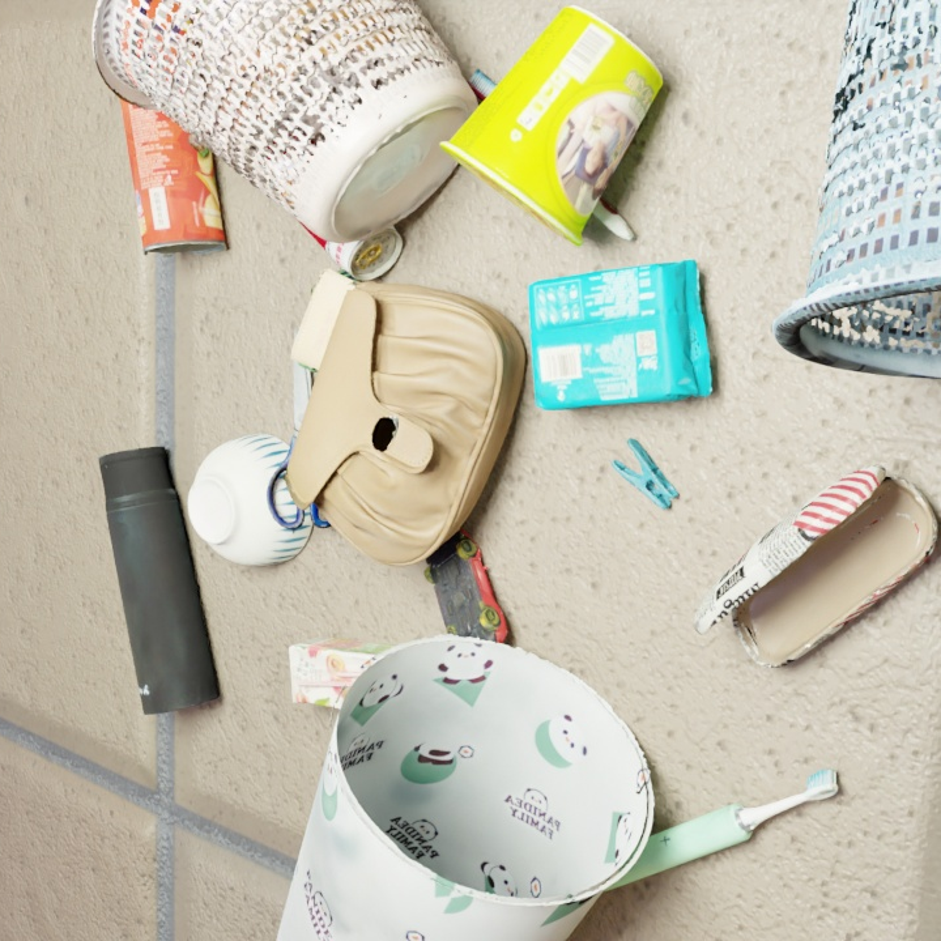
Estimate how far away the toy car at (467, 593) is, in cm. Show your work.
Endpoints: (462, 530), (505, 642)
True size ≈ 9.4 cm
Apparent size = √((505 - 462)² + (642 - 530)²) = 120 px
Focal length ≈ 1200 px
Distance from the camera = focal length × true size / apparent size = 1200 × 9.4 / 120 = 94.0 cm
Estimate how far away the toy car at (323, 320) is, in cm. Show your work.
Endpoints: (340, 272), (299, 365)
True size ≈ 8.2 cm
Apparent size = √((340 - 299)² + (365 - 272)²) = 102 px
Distance from the camera = focal length × true size / apparent size = 1200 × 8.2 / 102 = 96.5 cm
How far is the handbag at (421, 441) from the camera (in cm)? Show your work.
Endpoints: (461, 294), (364, 554)
True size ≈ 20.4 cm
Apparent size = √((461 - 364)² + (554 - 294)²) = 278 px
Distance from the camera = focal length × true size / apparent size = 1200 × 20.4 / 278 = 88.1 cm
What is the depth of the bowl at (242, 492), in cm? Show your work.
Endpoints: (249, 434), (250, 566)
True size ≈ 11.4 cm
Apparent size = √((250 - 249)² + (566 - 434)²) = 132 px
Distance from the camera = focal length × true size / apparent size = 1200 × 11.4 / 132 = 103.6 cm
